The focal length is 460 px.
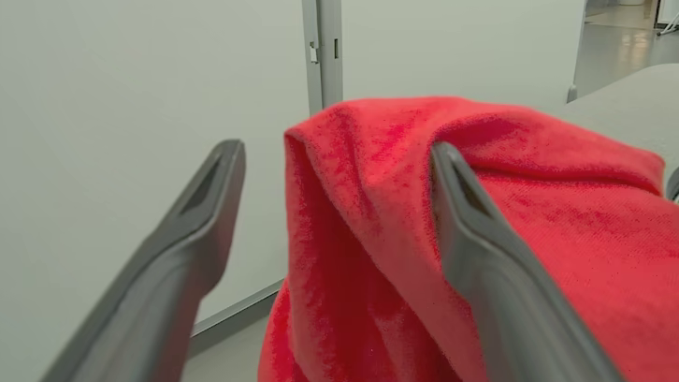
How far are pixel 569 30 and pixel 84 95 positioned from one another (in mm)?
1268

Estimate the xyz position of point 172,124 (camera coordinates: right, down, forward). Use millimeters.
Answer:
(-231, -92, 625)

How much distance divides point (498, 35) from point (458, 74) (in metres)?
0.159

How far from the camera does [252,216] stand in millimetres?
774

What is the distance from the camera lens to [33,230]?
0.555 meters

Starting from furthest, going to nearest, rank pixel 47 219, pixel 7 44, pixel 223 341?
pixel 223 341 → pixel 47 219 → pixel 7 44

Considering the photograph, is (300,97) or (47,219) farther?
(300,97)

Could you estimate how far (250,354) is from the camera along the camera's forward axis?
0.813 meters

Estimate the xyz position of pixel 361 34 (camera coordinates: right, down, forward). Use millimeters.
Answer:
(42, -281, 793)

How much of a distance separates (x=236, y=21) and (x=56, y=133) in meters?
0.280

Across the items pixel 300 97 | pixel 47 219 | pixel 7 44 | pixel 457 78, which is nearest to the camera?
pixel 7 44

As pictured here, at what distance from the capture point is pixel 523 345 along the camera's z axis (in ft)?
0.246

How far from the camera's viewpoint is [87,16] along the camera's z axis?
0.504m

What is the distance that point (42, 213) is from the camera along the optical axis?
0.554 metres

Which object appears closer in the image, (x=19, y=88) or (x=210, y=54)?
(x=19, y=88)

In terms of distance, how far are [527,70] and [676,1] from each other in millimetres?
3368

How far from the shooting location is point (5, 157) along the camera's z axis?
1.656 feet

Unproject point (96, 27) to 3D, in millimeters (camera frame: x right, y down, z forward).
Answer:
(-290, -195, 515)

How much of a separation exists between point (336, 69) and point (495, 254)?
73.4cm

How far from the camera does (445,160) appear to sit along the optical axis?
104mm

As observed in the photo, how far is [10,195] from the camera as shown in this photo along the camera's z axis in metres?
0.523

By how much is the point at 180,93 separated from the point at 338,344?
1.814 feet

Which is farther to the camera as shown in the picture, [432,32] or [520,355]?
[432,32]
